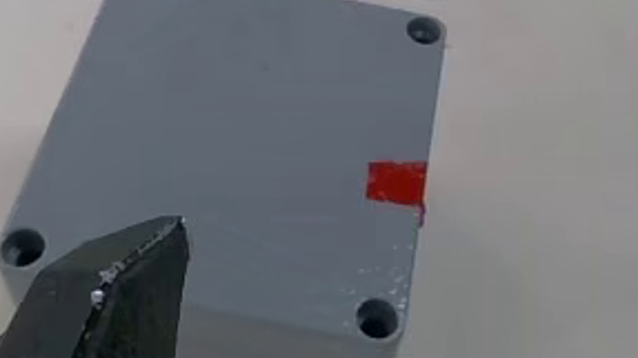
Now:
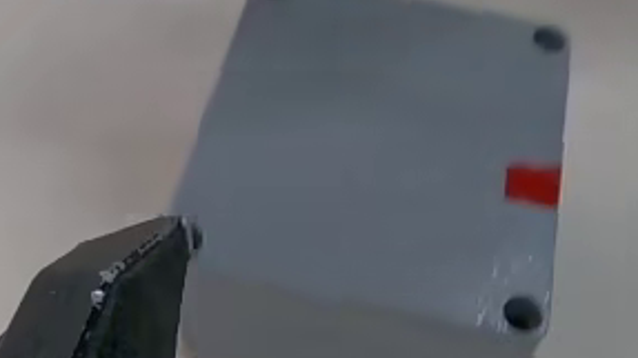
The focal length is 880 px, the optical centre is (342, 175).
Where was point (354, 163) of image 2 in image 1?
[209, 164]
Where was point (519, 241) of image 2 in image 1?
[378, 243]
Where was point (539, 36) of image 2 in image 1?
[412, 28]
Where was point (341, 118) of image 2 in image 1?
[198, 118]
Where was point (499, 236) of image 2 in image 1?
[357, 239]
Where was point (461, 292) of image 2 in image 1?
[314, 298]
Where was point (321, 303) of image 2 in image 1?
hidden
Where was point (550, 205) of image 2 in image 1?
[413, 205]
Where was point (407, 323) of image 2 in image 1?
[259, 331]
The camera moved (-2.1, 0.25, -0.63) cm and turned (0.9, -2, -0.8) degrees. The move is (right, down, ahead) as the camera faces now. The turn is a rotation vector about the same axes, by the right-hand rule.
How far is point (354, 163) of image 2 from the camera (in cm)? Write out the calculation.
In image 1: (209, 164)
Lens distortion: small
Without the rotation = (209, 164) rotated by (-0.9, 2, 0.8) degrees = (240, 176)
Shift in x = 240 − 354 = -114 px
Pixels from centre = 240 − 342 = -102 px
Depth = (focal length × move right − pixels from centre × move ahead) ÷ shift = (880 × (-2.1) − (-102) × (-0.63)) ÷ (-114) = (-1848 − 64.26) ÷ (-114) = -1912.26 ÷ (-114) = 16.8 cm
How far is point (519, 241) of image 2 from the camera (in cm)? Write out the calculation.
In image 1: (378, 243)
Lens distortion: small
Without the rotation = (378, 243) rotated by (-0.9, 2, 0.8) degrees = (408, 258)
Shift in x = 408 − 519 = -111 px
Pixels from centre = 408 − 342 = 66 px
Depth = (focal length × move right − pixels from centre × move ahead) ÷ shift = (880 × (-2.1) − 66 × (-0.63)) ÷ (-111) = (-1848 − (-41.58)) ÷ (-111) = -1806.42 ÷ (-111) = 16.3 cm
